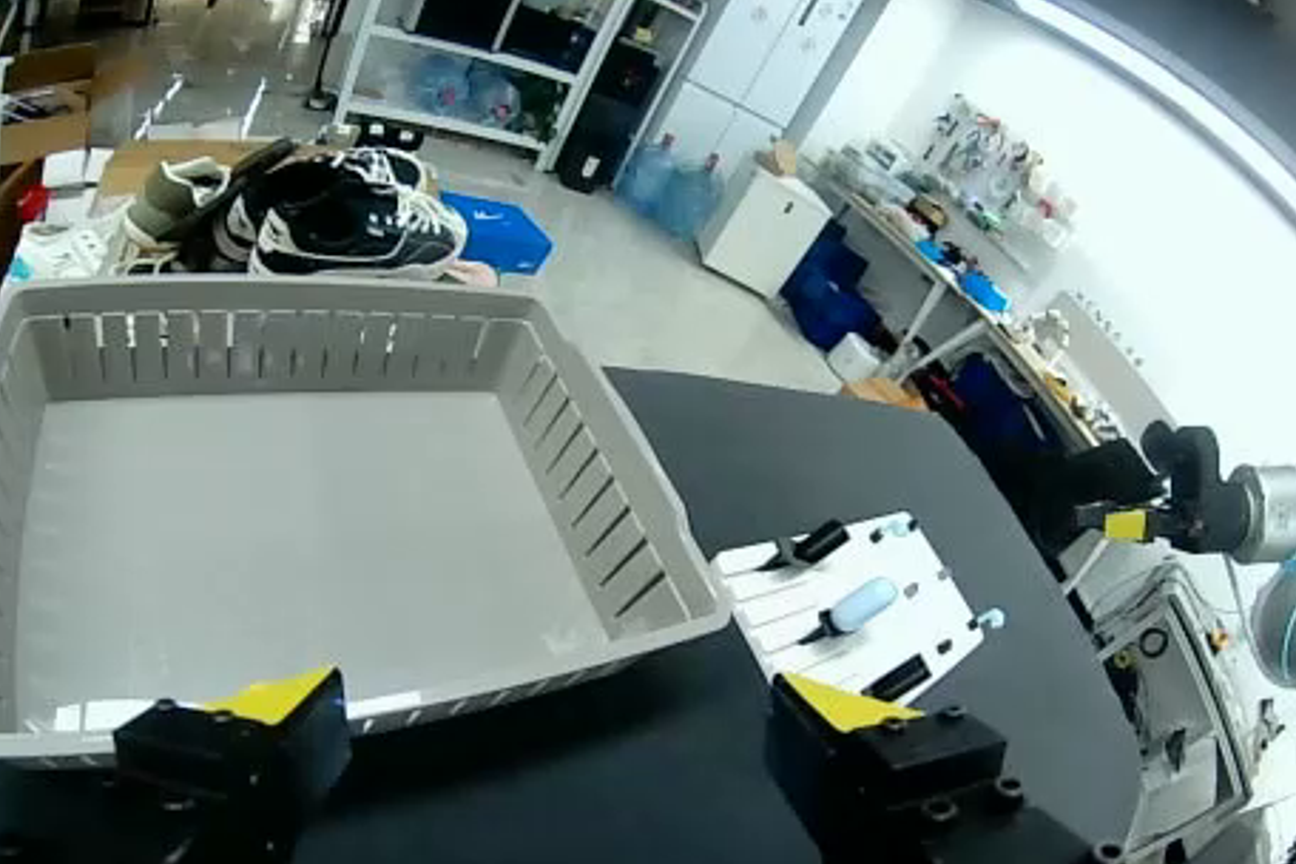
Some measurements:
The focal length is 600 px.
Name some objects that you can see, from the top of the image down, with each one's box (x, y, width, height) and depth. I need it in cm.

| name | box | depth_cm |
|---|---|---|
| black sneaker | [213, 148, 216, 116] | 55.3 |
| white cabinet | [696, 165, 134, 133] | 270.2 |
| black sneaker | [250, 171, 216, 108] | 56.3 |
| blue box | [443, 190, 111, 83] | 138.2 |
| white plastic container | [827, 333, 54, 51] | 264.9 |
| cardboard box | [841, 378, 86, 31] | 236.4 |
| white plastic board | [711, 512, 289, 190] | 44.2 |

